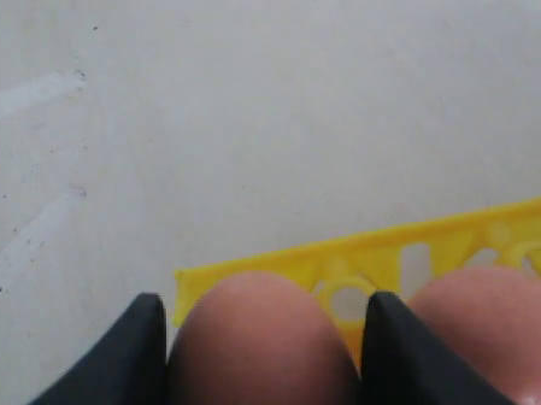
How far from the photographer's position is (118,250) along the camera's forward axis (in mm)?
228

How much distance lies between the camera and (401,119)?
0.798ft

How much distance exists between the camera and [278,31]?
0.291 meters

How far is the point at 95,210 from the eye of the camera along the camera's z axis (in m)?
0.241

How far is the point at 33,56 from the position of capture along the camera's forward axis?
31.2 centimetres

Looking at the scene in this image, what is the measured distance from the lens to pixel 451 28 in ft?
0.894

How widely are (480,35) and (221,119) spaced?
0.402 feet

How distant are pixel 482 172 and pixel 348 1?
4.87 inches

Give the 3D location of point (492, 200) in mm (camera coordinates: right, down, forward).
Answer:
(79, -1, 214)

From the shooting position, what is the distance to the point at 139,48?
0.988ft

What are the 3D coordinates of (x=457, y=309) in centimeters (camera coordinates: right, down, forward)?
(3.7, 2.1, 11.9)

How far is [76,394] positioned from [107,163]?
18.7 cm

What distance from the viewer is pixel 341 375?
10.2 cm

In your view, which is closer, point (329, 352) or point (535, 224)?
point (329, 352)

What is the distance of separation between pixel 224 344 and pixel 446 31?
0.711 ft

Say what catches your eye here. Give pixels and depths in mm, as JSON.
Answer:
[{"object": "yellow tray", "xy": [283, 263], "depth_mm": 208}, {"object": "brown egg", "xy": [260, 376], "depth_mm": 97}]

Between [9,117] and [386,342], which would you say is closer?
[386,342]

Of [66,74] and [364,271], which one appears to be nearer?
[364,271]
